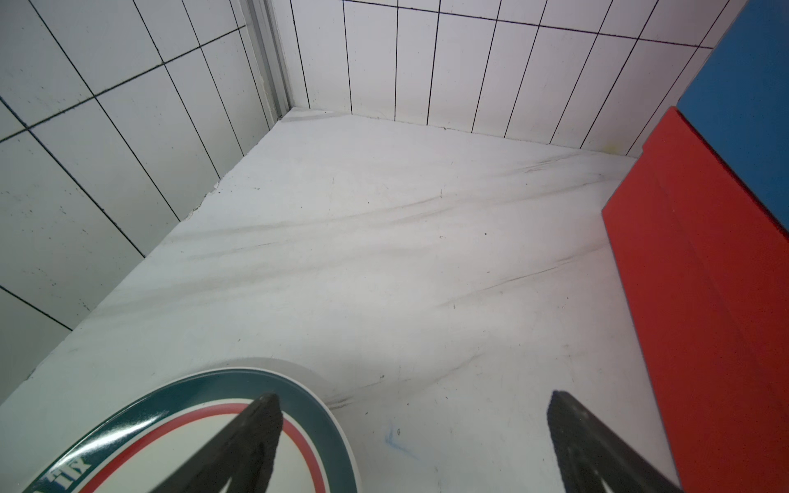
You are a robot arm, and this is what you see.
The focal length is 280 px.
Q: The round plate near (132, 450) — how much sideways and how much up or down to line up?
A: 15.2 cm to the left and 7.6 cm down
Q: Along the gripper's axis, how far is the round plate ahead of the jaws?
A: 2.7 cm
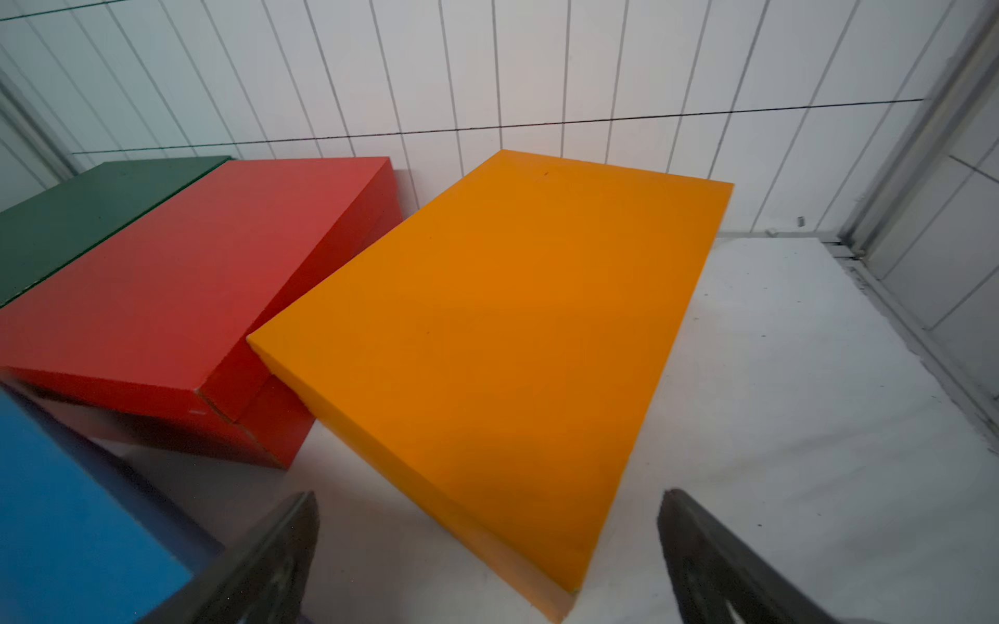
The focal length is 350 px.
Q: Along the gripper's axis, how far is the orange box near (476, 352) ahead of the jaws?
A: 12.0 cm
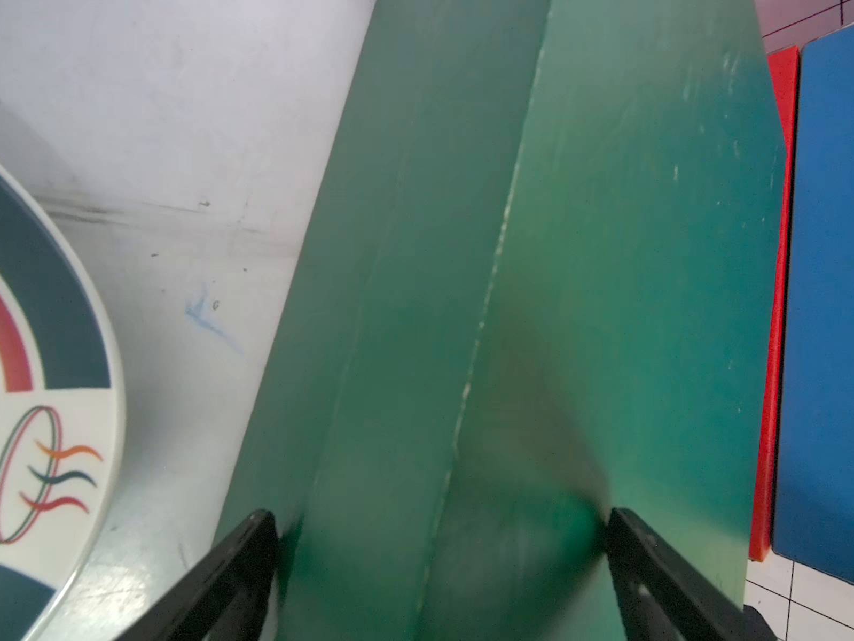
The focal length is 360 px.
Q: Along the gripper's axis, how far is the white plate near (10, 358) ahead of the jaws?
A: 1.8 cm
